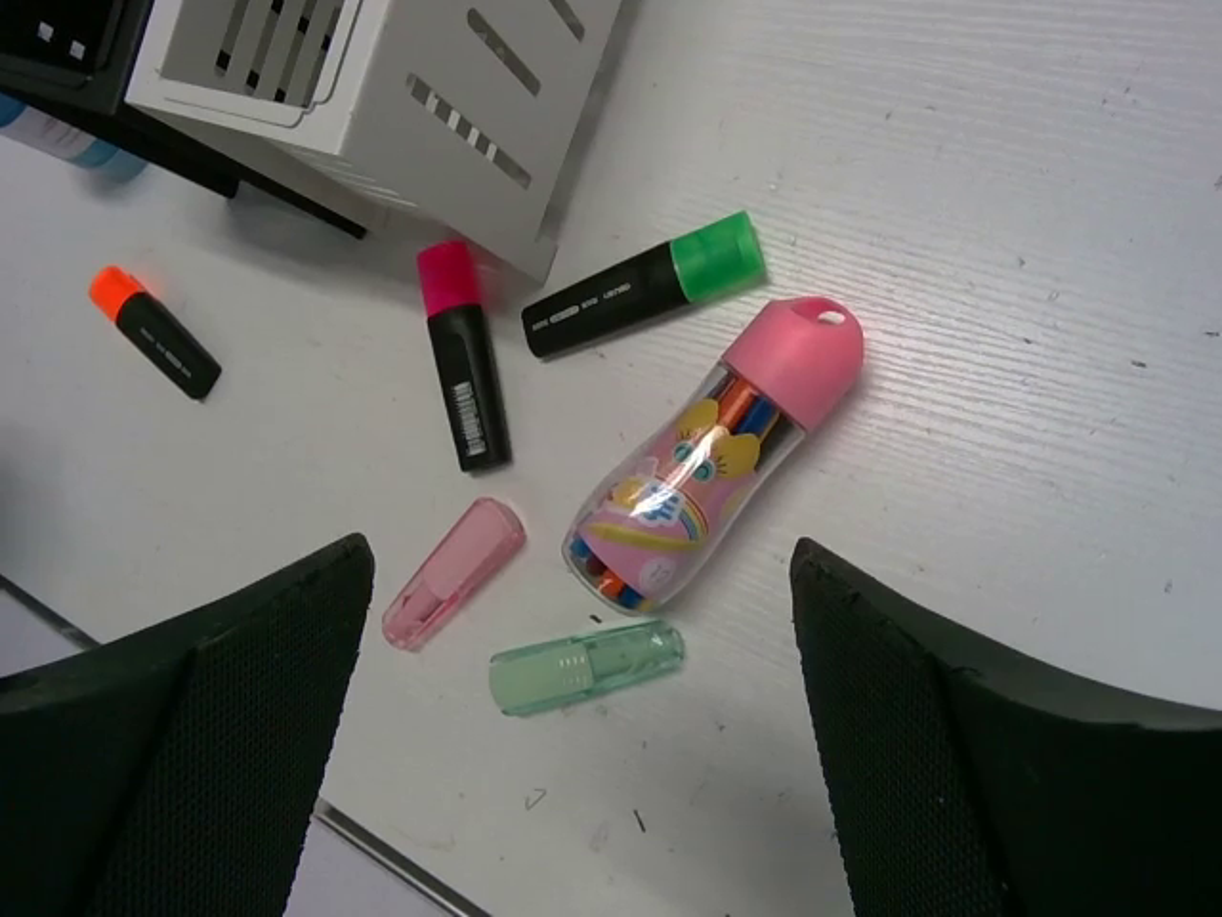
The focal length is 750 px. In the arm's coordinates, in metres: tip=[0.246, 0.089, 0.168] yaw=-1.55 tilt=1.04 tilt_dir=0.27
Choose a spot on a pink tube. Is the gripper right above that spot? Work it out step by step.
Pink tube: at (716, 459)
Where the gripper would land: (749, 551)
Offset right in the picture ≈ -0.002 m
Offset up in the picture ≈ 0.032 m
Picture right, in the arm's axes = (cos(yaw), sin(yaw)) = (cos(-1.55), sin(-1.55)) = (0.021, -1.000)
Picture up, in the arm's axes = (-sin(yaw), cos(yaw)) = (1.000, 0.021)
Move = offset right × picture right + offset up × picture up = -0.002 × (0.021, -1.000) + 0.032 × (1.000, 0.021) = (0.032, 0.003) m
New position = tip + move = (0.246, 0.089) + (0.032, 0.003) = (0.278, 0.092) m
Length of the move = √(0.032² + 0.003²) = 0.032 m
Lined up (within 0.02 m)? 0.032 ≥ 0.02, so no
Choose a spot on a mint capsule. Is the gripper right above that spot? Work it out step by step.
Mint capsule: at (585, 669)
Where the gripper would land: (749, 551)
Offset right in the picture ≈ -0.065 m
Offset up in the picture ≈ -0.049 m
Picture right, in the arm's axes = (cos(yaw), sin(yaw)) = (cos(-1.55), sin(-1.55)) = (0.021, -1.000)
Picture up, in the arm's axes = (-sin(yaw), cos(yaw)) = (1.000, 0.021)
Move = offset right × picture right + offset up × picture up = -0.065 × (0.021, -1.000) + (-0.049) × (1.000, 0.021) = (-0.050, 0.064) m
New position = tip + move = (0.246, 0.089) + (-0.050, 0.064) = (0.196, 0.153) m
Length of the move = √((-0.050)² + 0.064²) = 0.081 m
Lined up (within 0.02 m)? 0.081 ≥ 0.02, so no
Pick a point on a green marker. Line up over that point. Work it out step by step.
Green marker: at (640, 287)
Where the gripper would land: (749, 551)
Offset right in the picture ≈ -0.040 m
Offset up in the picture ≈ 0.106 m
Picture right, in the arm's axes = (cos(yaw), sin(yaw)) = (cos(-1.55), sin(-1.55)) = (0.021, -1.000)
Picture up, in the arm's axes = (-sin(yaw), cos(yaw)) = (1.000, 0.021)
Move = offset right × picture right + offset up × picture up = -0.040 × (0.021, -1.000) + 0.106 × (1.000, 0.021) = (0.105, 0.042) m
New position = tip + move = (0.246, 0.089) + (0.105, 0.042) = (0.351, 0.131) m
Length of the move = √(0.105² + 0.042²) = 0.113 m
Lined up to begin with (within 0.02 m)? 0.113 ≥ 0.02, so no
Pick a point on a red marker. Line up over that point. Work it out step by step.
Red marker: at (463, 363)
Where the gripper would land: (749, 551)
Offset right in the picture ≈ -0.124 m
Offset up in the picture ≈ 0.082 m
Picture right, in the arm's axes = (cos(yaw), sin(yaw)) = (cos(-1.55), sin(-1.55)) = (0.021, -1.000)
Picture up, in the arm's axes = (-sin(yaw), cos(yaw)) = (1.000, 0.021)
Move = offset right × picture right + offset up × picture up = -0.124 × (0.021, -1.000) + 0.082 × (1.000, 0.021) = (0.079, 0.126) m
New position = tip + move = (0.246, 0.089) + (0.079, 0.126) = (0.325, 0.215) m
Length of the move = √(0.079² + 0.126²) = 0.149 m
Lined up to begin with (within 0.02 m)? 0.149 ≥ 0.02, so no
